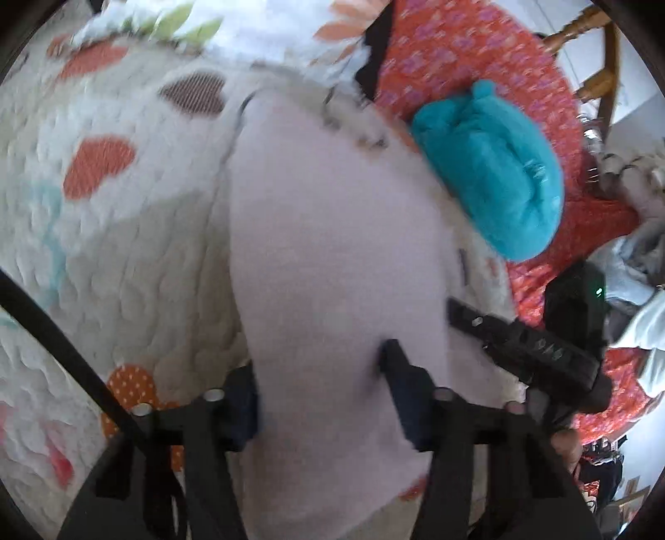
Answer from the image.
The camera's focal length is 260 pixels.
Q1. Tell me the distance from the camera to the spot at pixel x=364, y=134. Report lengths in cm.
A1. 28.0 centimetres.

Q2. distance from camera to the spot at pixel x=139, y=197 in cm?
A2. It's roughly 12.1 centimetres from the lens.

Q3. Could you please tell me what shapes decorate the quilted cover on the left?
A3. The quilted cover is decorated with heart shapes.

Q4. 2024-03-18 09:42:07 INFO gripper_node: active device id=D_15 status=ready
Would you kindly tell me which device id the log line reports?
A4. D_15

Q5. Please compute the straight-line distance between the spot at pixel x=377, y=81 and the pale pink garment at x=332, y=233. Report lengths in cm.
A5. They're about 39.1 centimetres apart.

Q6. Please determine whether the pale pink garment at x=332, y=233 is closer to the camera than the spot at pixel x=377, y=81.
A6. Yes

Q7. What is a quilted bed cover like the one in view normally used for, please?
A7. Covering a bed

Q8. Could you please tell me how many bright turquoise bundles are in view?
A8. There is one bright turquoise bundle.

